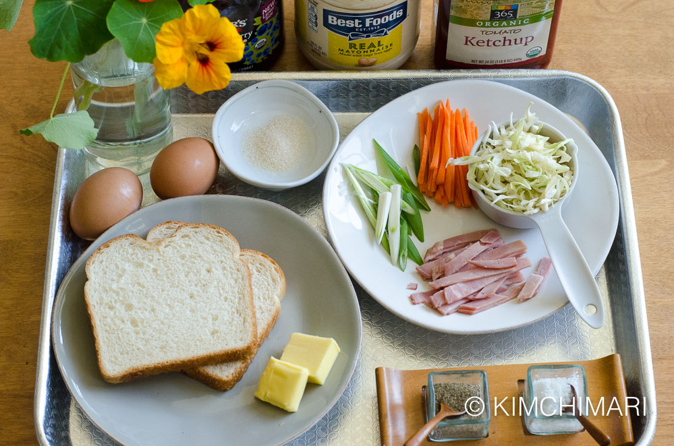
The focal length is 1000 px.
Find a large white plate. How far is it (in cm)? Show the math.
Location: (455, 221)
Endpoints: (323, 201), (616, 209)
Apparent span = sqrt((616 - 323)^2 + (209 - 201)^2) = 293 px
Physical span ≈ 23.3 cm
Depth = focal length * physical span / apparent span = 1000 * 23.3 / 293 = 79.5 cm
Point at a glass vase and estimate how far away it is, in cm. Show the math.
Location: (122, 109)
Endpoints: (103, 46), (145, 184)
Apparent span = sqrt((145 - 103)^2 + (184 - 46)^2) = 144 px
Physical span ≈ 11.5 cm
Depth = focal length * physical span / apparent span = 1000 * 11.5 / 144 = 79.9 cm
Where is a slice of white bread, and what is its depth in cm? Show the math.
Location: (169, 302)
Endpoints: (91, 319), (250, 285)
Apparent span = sqrt((250 - 91)^2 + (319 - 285)^2) = 163 px
Physical span ≈ 12.0 cm
Depth = focal length * physical span / apparent span = 1000 * 12.0 / 163 = 73.6 cm
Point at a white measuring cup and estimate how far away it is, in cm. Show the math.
Location: (553, 238)
Endpoints: (498, 124), (600, 327)
Apparent span = sqrt((600 - 498)^2 + (327 - 124)^2) = 227 px
Physical span ≈ 17.0 cm
Depth = focal length * physical span / apparent span = 1000 * 17.0 / 227 = 74.9 cm
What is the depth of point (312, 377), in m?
0.71
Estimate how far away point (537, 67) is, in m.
0.88
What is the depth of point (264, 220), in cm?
78.5
